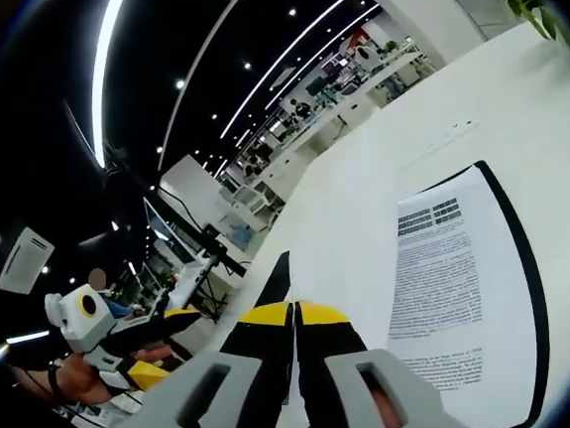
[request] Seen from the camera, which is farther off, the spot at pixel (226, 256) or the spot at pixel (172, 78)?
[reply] the spot at pixel (172, 78)
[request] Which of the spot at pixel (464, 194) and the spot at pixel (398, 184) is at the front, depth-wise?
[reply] the spot at pixel (464, 194)
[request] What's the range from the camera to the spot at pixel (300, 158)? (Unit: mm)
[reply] 2672 millimeters
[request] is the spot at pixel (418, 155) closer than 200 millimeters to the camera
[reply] no
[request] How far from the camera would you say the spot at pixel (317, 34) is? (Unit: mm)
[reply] 4443 millimeters
